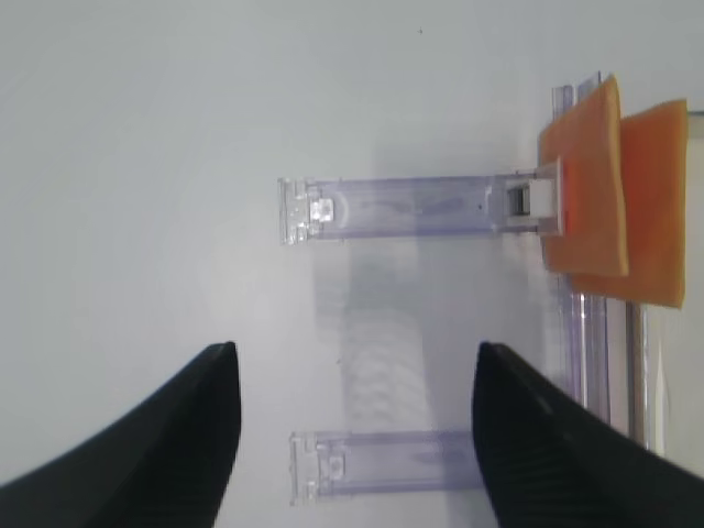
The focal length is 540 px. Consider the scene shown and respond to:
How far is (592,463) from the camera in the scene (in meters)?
0.072

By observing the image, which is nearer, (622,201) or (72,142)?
(622,201)

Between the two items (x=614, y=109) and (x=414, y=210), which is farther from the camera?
(x=414, y=210)

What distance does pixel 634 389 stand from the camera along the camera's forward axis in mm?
320

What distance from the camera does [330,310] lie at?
321 millimetres

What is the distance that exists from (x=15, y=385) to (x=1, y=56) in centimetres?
19.4

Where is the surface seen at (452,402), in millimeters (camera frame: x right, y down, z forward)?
(59, 97, 322)

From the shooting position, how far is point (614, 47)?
32.0cm

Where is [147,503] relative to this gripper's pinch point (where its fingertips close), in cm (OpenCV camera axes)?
(-2.8, 0.7, -5.0)

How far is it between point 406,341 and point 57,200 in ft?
0.730

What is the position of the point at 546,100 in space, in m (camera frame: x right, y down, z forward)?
(0.114, -0.083, 0.321)

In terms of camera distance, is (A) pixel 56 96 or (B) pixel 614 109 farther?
(A) pixel 56 96

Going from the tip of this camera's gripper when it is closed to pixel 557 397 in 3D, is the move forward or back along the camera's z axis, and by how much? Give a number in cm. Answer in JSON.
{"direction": "back", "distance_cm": 2.9}

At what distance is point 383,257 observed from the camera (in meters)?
0.321

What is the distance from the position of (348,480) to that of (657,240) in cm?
21.4

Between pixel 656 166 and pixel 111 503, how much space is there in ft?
0.825

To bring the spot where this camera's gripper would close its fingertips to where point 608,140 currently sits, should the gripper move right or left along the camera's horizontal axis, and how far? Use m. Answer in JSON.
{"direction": "right", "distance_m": 0.109}

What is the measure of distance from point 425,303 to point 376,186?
0.075 metres

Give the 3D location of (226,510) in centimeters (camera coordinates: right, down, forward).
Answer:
(-7.5, 16.0, 32.1)

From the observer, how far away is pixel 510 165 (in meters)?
0.321

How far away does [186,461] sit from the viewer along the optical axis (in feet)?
0.286

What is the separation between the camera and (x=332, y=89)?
1.055ft

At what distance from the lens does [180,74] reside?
12.67 inches

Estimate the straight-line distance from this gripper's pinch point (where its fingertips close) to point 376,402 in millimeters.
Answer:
212

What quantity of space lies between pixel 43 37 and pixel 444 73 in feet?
0.783
